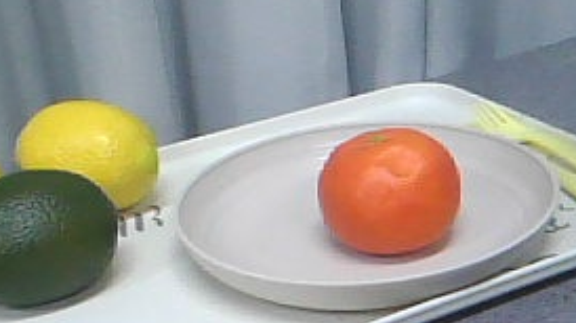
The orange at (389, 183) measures 7 cm across.
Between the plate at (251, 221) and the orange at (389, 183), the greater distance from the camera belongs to the plate.
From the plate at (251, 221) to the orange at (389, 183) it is 12 cm.
